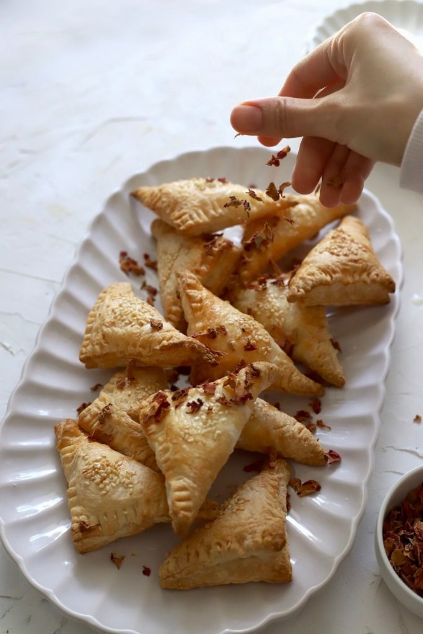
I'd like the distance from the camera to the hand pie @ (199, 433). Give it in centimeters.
53.9 cm
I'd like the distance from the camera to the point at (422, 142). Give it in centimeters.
53.6 cm
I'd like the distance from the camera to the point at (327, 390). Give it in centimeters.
61.0 cm
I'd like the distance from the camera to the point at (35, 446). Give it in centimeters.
58.0 cm
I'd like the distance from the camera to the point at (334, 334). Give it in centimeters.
63.9 cm
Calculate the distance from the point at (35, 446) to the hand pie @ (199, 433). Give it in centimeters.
11.0 cm
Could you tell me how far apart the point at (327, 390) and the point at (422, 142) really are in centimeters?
17.0 cm
